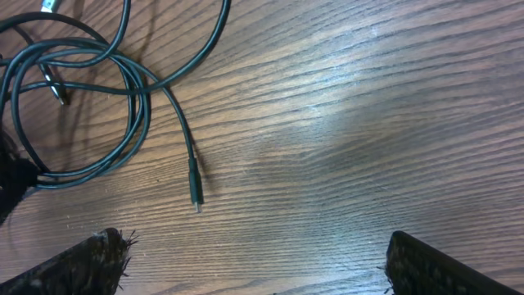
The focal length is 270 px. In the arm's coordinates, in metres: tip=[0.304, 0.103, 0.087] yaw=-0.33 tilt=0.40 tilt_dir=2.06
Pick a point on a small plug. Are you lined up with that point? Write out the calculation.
Small plug: at (195, 179)
Where the gripper would land: (301, 175)
Offset right in the image ≈ -0.082 m
Offset up in the image ≈ -0.009 m
Image right, in the arm's axes = (cos(yaw), sin(yaw)) = (cos(-0.33), sin(-0.33)) = (0.946, -0.324)
Image up, in the arm's axes = (-sin(yaw), cos(yaw)) = (0.324, 0.946)
Move = offset right × image right + offset up × image up = -0.082 × (0.946, -0.324) + (-0.009) × (0.324, 0.946) = (-0.080, 0.018) m
Target = tip + move = (0.304, 0.103) + (-0.080, 0.018) = (0.224, 0.121) m
Length of the move = √((-0.080)² + 0.018²) = 0.082 m
Lined up (within 0.02 m)? 0.082 ≥ 0.02, so no
